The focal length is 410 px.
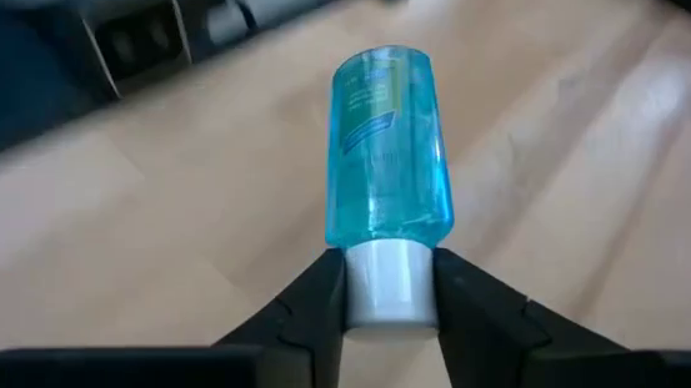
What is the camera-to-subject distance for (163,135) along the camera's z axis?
0.20 metres

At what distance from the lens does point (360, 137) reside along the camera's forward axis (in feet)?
0.38

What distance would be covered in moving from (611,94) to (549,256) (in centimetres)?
16.5

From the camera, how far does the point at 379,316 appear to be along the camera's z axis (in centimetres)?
8.8

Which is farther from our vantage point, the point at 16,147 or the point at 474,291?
the point at 16,147

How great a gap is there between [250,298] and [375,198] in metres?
0.09

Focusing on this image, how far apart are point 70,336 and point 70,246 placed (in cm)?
3.8

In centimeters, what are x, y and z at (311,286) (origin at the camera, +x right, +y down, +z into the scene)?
(-0.7, 1.8, 7.9)

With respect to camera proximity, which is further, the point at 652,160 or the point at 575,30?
the point at 575,30

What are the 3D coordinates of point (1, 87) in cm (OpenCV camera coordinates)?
(-17.5, -5.4, 20.3)

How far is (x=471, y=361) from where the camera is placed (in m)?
0.07

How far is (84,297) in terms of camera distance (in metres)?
0.15

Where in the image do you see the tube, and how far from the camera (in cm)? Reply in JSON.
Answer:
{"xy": [387, 144], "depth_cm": 11.1}

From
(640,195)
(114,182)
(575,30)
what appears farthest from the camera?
(575,30)

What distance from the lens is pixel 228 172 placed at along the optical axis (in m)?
0.20

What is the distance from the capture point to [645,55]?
1.077ft

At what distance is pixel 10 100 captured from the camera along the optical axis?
0.656ft

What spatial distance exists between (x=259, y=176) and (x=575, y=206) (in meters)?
0.17
